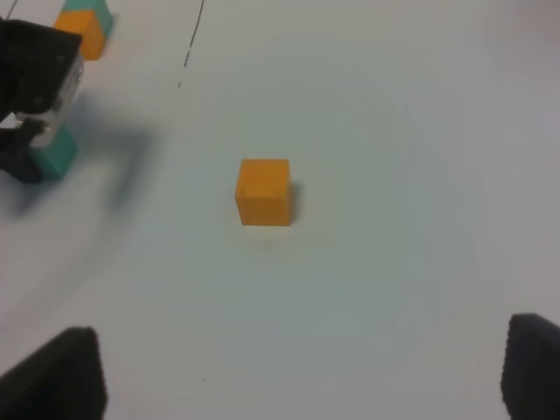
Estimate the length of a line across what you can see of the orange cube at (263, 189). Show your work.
Physical size ≈ 5.4 cm
Edge pixels: (263, 159), (263, 225)
Size in pixels = 225 - 159 = 66 px
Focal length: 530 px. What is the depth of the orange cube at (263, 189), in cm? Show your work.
Distance = focal length × physical size / size in pixels = 530 × 5.4 / 66 = 43.4 cm
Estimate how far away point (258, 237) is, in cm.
43.3
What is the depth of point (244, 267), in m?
0.416
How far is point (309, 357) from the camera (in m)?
0.365
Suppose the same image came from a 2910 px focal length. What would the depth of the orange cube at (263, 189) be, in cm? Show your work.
Distance = focal length × physical size / size in pixels = 2910 × 5.4 / 66 = 238.1 cm
